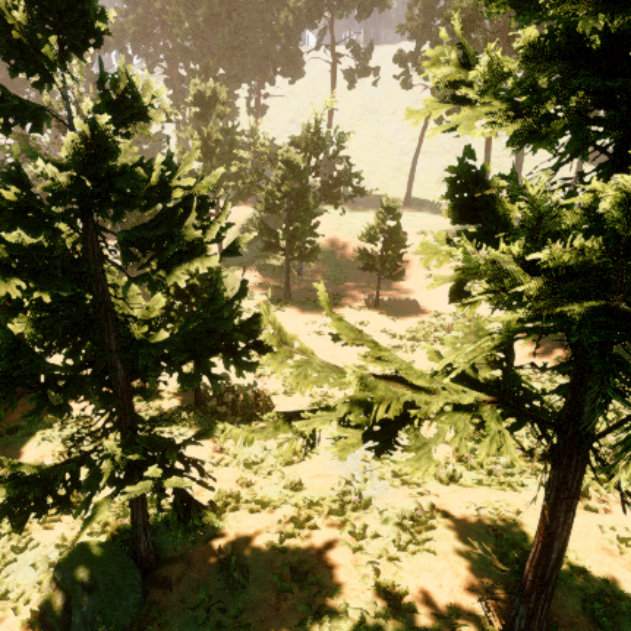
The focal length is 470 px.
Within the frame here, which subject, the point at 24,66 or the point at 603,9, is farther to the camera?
the point at 24,66

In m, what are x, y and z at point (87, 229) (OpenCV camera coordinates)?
(-2.98, -1.11, 5.98)

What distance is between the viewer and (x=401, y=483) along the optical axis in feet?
36.4

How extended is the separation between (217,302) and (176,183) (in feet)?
6.12

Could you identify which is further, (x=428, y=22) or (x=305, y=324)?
(x=428, y=22)

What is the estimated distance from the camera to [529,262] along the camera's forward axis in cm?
324

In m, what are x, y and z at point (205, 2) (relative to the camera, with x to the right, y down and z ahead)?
(-11.09, -31.04, 47.86)

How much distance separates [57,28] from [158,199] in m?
2.09

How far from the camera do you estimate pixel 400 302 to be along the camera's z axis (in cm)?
2944

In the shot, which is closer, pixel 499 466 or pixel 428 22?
pixel 499 466

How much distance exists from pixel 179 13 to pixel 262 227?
34.5 m

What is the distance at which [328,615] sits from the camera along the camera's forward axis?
22.7 feet

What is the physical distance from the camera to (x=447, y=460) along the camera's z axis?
12.2 metres

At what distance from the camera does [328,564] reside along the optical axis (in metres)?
7.78

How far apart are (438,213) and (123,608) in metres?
46.4

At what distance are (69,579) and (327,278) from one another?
29453mm

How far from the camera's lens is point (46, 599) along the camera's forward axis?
675 centimetres

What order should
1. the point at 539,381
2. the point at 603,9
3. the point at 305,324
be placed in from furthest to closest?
1. the point at 305,324
2. the point at 539,381
3. the point at 603,9

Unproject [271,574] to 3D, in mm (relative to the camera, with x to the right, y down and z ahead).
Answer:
(-738, 4297, 7486)

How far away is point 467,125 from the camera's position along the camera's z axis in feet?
17.7

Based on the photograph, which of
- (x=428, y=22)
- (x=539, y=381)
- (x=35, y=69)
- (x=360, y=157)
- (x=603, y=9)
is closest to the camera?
(x=603, y=9)

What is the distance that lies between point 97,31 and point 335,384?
5.05 metres

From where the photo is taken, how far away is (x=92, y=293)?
623 centimetres
